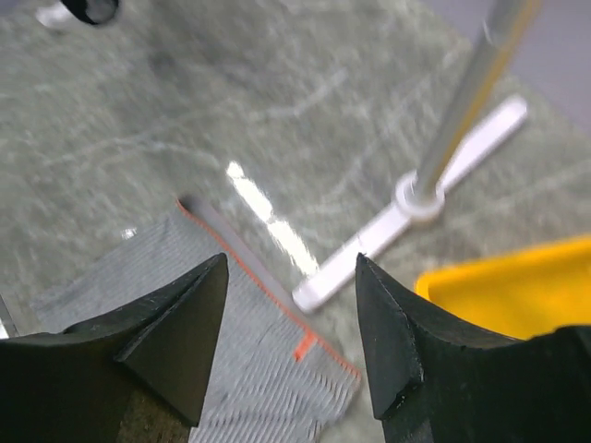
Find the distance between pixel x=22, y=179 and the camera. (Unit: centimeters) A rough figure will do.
49 cm

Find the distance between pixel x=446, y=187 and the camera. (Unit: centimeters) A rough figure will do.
44 cm

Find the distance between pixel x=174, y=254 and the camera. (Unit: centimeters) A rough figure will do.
44 cm

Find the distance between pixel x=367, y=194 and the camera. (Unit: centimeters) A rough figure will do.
45 cm

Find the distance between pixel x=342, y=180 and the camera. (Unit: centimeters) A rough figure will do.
46 cm

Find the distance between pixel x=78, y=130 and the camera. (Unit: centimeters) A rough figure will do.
51 cm

